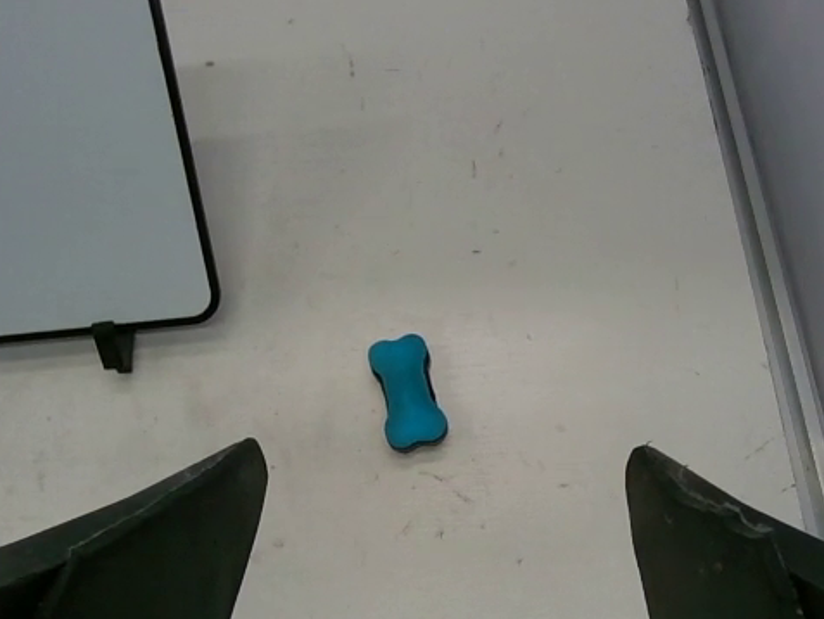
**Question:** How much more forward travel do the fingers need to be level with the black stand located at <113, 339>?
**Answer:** 20.7 centimetres

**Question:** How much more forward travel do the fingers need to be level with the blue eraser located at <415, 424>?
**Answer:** 16.2 centimetres

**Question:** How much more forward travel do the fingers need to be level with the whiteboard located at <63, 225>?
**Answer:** 25.0 centimetres

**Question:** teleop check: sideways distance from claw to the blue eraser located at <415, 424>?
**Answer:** left: 3.0 centimetres

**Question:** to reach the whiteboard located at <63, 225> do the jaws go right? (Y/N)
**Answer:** N

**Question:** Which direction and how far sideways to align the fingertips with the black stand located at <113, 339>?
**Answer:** left: 22.3 centimetres

